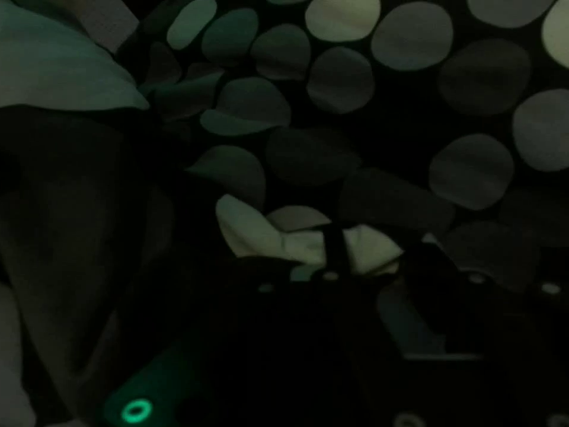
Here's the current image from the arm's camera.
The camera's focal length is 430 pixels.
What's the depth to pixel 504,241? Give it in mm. 213 millimetres
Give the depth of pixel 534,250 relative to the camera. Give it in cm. 21.3 centimetres
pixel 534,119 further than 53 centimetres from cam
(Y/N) N
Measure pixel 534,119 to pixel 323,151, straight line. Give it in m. 0.109 metres
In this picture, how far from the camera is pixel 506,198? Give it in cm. 21.9 centimetres
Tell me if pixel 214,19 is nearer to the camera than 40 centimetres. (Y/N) Y
